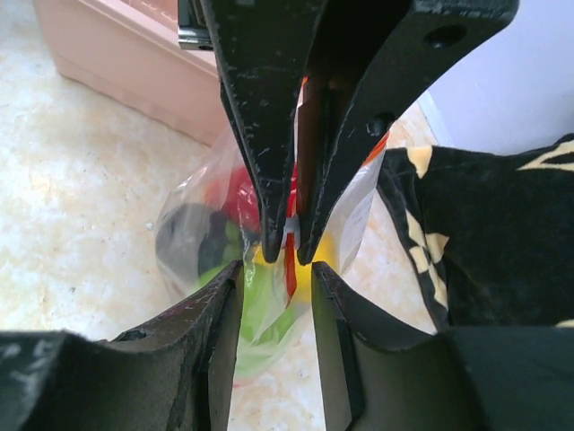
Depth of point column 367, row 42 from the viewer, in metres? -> 0.078
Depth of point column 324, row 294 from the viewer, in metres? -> 0.112
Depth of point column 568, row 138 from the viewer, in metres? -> 0.463
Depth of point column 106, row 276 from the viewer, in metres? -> 0.325
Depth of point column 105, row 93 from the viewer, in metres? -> 0.376
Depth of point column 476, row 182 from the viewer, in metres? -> 0.477
